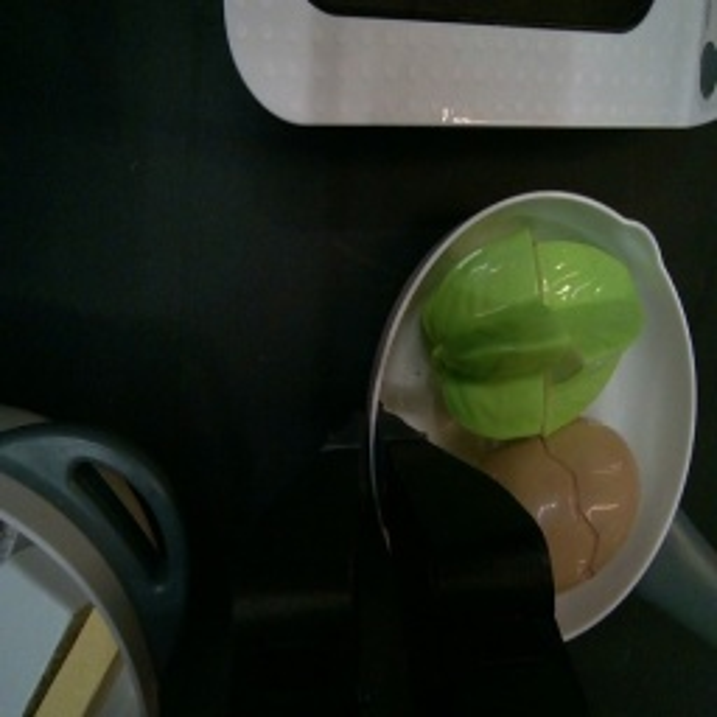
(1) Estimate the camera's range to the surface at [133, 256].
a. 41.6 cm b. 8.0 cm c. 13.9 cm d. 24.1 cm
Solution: c
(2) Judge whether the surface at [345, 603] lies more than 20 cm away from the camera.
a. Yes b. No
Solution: b
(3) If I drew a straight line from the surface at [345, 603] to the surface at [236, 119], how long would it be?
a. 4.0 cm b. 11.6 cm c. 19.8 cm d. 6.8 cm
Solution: b
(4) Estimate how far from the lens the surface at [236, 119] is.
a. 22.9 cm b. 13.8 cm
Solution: b
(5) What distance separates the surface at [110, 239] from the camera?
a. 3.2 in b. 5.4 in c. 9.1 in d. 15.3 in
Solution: b
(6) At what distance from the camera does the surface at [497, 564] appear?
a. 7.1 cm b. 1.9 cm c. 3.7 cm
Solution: a
